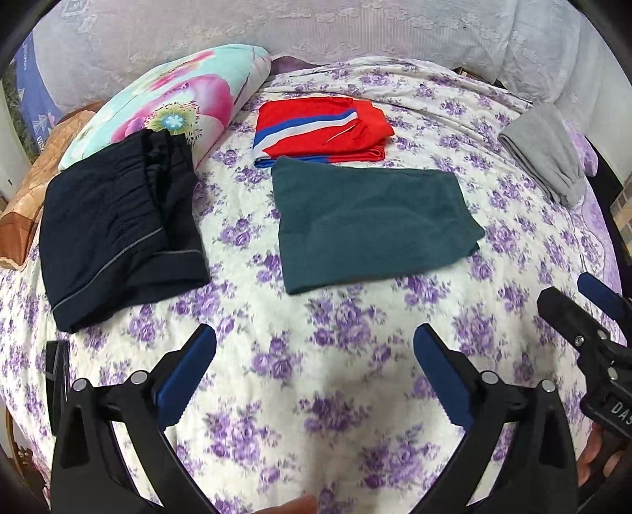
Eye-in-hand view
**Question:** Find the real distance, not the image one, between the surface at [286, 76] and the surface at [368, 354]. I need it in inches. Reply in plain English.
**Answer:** About 25.6 in.

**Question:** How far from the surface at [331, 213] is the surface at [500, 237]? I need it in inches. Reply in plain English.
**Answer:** Around 10.7 in.

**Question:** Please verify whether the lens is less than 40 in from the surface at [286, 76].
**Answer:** Yes

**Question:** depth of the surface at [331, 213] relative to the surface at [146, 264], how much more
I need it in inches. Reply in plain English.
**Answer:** Close to 2.9 in.

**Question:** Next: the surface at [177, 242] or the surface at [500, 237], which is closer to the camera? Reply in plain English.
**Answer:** The closer one is the surface at [177, 242].

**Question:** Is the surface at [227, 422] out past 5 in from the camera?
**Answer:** Yes

